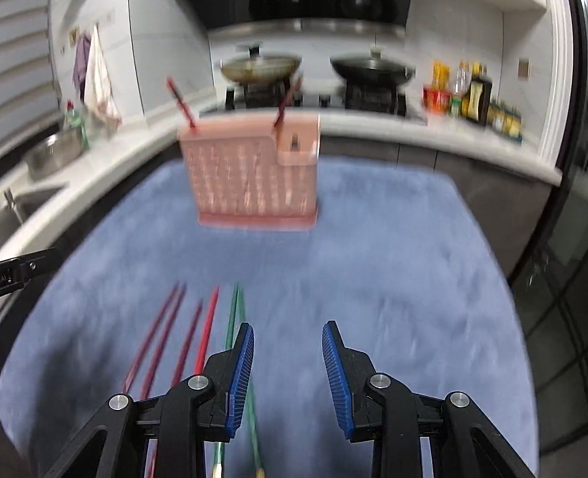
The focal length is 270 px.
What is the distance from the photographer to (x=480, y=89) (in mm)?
723

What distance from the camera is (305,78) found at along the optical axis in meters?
1.118

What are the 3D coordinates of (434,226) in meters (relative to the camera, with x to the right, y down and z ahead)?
(0.222, -0.024, 0.384)

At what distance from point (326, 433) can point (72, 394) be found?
0.900 feet

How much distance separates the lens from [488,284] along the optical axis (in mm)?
288

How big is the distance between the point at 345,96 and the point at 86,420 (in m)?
1.157

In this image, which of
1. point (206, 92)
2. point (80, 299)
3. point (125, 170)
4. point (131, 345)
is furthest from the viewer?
point (206, 92)

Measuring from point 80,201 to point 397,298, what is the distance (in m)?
0.598

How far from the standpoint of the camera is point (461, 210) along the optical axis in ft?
1.394

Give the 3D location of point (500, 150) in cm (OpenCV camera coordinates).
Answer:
(63.0, -28.9, 61.1)

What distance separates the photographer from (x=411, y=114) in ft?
2.569

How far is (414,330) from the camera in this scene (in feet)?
0.812

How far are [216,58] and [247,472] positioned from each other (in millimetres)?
1494

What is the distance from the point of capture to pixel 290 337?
251mm

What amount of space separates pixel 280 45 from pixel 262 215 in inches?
43.19

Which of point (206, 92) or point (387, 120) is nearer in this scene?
point (387, 120)

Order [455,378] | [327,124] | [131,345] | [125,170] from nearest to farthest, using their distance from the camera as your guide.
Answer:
[455,378], [131,345], [125,170], [327,124]

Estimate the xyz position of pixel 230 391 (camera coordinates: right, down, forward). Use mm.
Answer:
(-20, 47, 72)

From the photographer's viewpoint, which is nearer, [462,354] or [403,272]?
[462,354]

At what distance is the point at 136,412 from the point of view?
0.192 feet

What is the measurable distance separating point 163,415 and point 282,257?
11.29 inches

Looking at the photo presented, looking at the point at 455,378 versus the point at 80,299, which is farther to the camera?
the point at 80,299

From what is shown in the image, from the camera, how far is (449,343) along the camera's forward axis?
23.1cm
